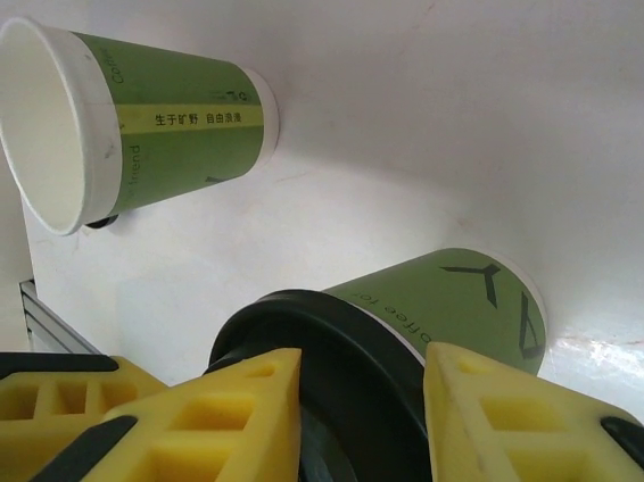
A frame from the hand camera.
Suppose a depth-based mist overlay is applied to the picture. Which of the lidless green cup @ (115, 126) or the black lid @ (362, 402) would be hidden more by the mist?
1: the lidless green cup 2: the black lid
1

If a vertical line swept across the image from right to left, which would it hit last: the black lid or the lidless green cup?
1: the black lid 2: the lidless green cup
2

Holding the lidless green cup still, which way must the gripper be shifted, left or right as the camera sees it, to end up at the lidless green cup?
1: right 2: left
2

